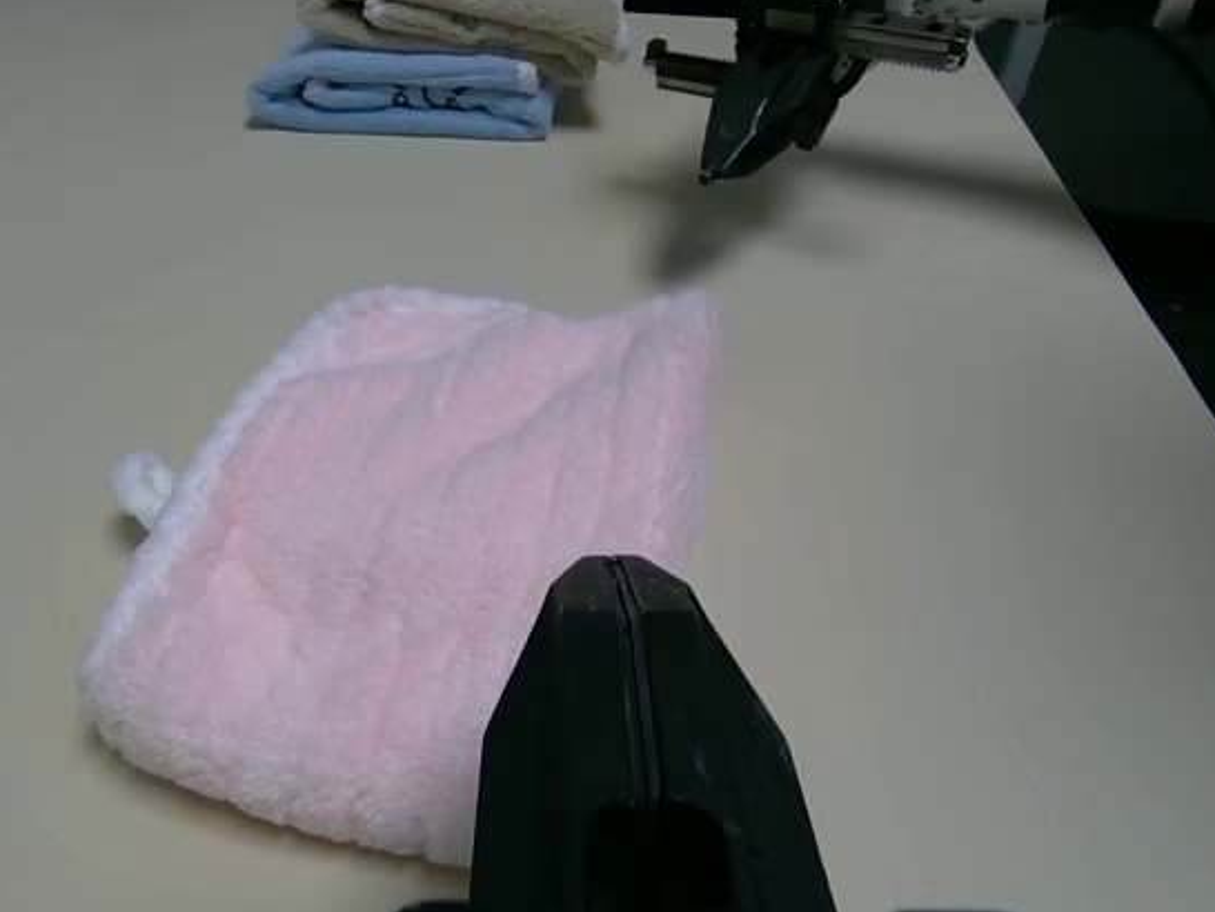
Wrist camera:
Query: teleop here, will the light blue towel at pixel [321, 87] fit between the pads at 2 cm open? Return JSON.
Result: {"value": false}
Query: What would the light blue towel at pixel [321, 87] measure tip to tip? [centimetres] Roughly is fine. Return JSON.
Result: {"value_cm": 16}
